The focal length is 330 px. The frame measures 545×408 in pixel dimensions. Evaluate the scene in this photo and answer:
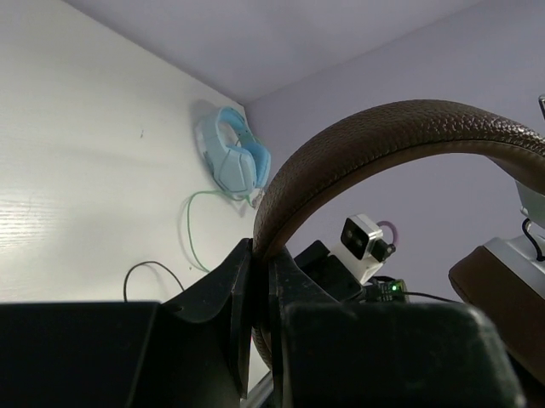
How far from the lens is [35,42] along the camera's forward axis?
1.405 feet

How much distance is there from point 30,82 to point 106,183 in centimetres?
15.0

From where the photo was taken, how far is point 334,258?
390mm

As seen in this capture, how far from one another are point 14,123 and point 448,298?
88.4cm

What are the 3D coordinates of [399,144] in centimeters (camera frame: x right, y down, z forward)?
(3.8, -1.9, 10.0)

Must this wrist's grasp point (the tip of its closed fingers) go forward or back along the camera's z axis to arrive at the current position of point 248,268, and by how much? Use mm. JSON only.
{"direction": "back", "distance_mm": 42}

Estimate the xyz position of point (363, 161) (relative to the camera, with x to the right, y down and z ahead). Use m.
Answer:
(0.027, -0.014, 0.101)

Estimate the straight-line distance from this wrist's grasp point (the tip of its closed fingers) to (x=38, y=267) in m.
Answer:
0.34

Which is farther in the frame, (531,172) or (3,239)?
(3,239)

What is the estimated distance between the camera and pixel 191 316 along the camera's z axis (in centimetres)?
6.6

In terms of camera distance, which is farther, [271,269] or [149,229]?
[149,229]

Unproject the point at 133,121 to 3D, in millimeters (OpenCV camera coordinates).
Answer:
(-238, -148, 557)

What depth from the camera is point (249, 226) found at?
0.83 metres

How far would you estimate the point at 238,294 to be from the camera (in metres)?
0.09

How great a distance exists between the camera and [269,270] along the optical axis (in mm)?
105

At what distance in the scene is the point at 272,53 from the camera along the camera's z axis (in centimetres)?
77.1

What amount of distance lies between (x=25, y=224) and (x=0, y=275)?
60mm

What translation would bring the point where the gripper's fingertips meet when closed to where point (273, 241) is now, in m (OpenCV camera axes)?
(0.005, -0.005, -0.034)

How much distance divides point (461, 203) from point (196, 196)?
610 millimetres

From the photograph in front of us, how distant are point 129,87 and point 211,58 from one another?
0.768 feet

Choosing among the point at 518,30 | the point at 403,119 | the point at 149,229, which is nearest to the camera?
the point at 403,119

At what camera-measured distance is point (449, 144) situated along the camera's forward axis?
10.0 centimetres

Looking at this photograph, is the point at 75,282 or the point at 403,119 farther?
the point at 75,282

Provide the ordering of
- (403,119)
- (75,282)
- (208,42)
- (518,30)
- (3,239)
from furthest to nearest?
(518,30) → (208,42) → (75,282) → (3,239) → (403,119)

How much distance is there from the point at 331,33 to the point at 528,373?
29.89 inches

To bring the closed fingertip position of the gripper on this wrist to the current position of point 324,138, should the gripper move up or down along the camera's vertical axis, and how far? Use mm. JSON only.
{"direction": "up", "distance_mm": 41}

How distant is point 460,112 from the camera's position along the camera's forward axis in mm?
103
